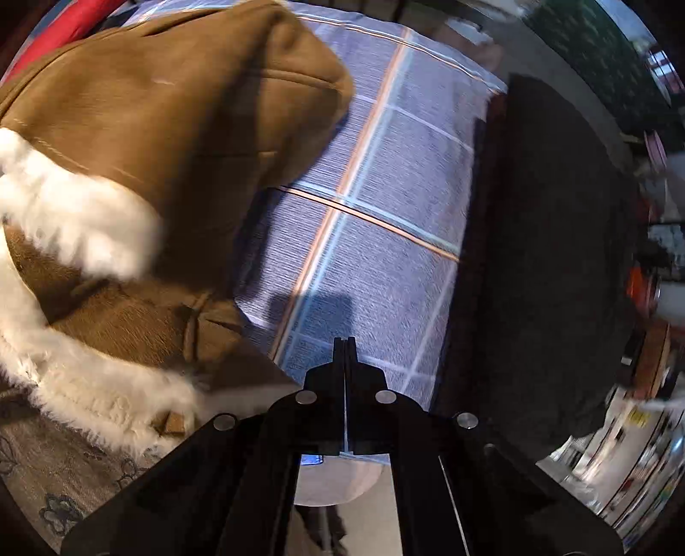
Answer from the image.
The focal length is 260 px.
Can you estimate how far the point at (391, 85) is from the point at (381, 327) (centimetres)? It comes to 34.5 centimetres.
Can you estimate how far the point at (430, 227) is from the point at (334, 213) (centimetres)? It comes to 12.3 centimetres.
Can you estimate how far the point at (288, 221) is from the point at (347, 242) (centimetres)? It comes to 7.4 centimetres.
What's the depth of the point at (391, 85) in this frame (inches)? Estimated at 12.2 inches.
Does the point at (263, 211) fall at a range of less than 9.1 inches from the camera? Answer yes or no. no
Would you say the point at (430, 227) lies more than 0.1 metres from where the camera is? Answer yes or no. yes
